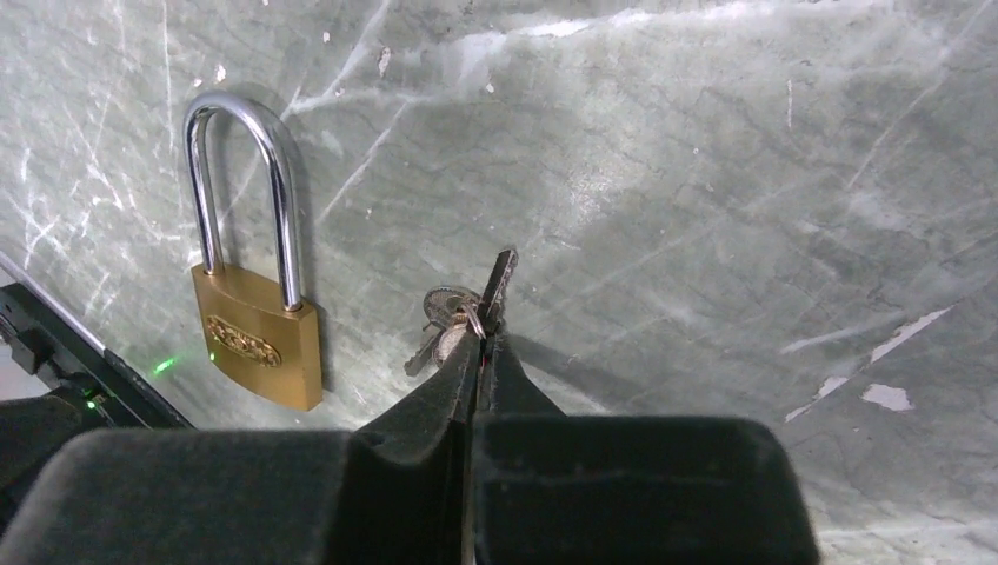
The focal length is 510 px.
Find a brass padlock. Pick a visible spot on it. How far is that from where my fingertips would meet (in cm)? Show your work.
Where the fingertips would meet: at (488, 344), depth ~ 14.9 cm
Brass padlock: at (258, 318), depth ~ 18.5 cm
Forward = object depth - fingertip depth = 18.5 - 14.9 = 3.6 cm
Right of the fingertips ~ -8.5 cm
Down from the fingertips ~ -0.5 cm
Straight-line distance = sqrt(forward**2 + right**2 + down**2) = sqrt(3.6**2 + (-8.5)**2 + (-0.5)**2) = 9.2 cm
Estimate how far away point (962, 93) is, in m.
0.086
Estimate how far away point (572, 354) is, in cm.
14.5
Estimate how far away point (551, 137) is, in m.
0.122
